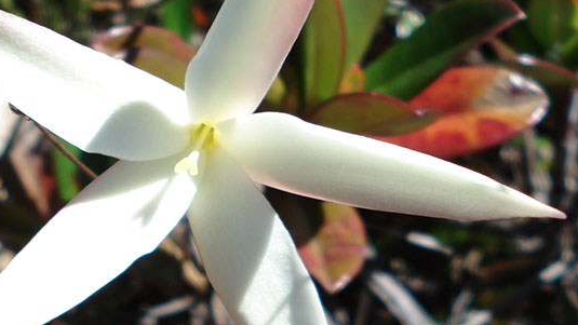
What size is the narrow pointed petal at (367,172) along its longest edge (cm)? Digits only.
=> 4
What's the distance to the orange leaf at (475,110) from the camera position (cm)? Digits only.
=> 15
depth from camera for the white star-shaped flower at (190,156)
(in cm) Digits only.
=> 12
